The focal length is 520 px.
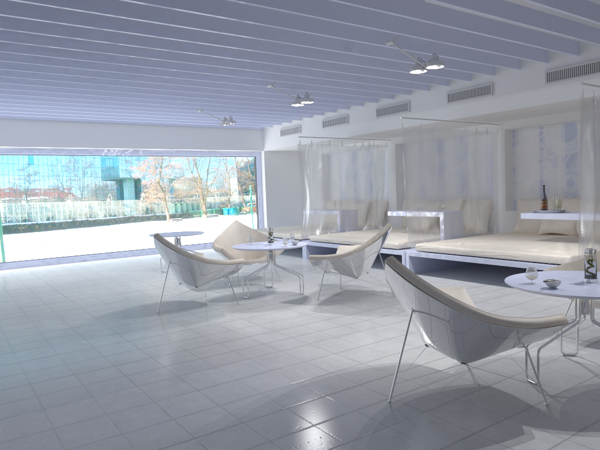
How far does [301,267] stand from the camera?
7553 millimetres

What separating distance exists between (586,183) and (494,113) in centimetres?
211

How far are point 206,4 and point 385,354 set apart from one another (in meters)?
2.85

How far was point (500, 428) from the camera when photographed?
2349mm

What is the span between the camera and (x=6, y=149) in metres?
8.50

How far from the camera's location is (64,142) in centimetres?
887

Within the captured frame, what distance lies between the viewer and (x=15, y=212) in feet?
33.0

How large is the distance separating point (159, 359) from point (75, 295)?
297cm

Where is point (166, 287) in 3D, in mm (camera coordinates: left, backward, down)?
(1629, -6323, 759)

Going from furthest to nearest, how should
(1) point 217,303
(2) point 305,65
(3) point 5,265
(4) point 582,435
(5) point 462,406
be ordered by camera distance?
(3) point 5,265
(2) point 305,65
(1) point 217,303
(5) point 462,406
(4) point 582,435

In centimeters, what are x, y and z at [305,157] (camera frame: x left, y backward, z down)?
(-9, -833, -108)

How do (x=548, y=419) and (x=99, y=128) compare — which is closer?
(x=548, y=419)

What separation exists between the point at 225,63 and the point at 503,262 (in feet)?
11.8

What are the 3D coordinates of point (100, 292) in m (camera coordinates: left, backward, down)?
(2.37, -6.18, 0.80)

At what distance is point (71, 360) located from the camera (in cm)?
359

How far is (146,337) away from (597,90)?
514cm

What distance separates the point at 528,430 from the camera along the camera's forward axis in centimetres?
232

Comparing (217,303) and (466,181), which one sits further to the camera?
(466,181)

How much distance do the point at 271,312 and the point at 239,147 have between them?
6544 millimetres

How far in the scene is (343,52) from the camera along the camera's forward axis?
513cm

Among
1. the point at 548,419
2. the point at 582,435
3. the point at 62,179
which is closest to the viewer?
the point at 582,435

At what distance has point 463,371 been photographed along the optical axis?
309 centimetres

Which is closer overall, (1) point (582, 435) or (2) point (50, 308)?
(1) point (582, 435)
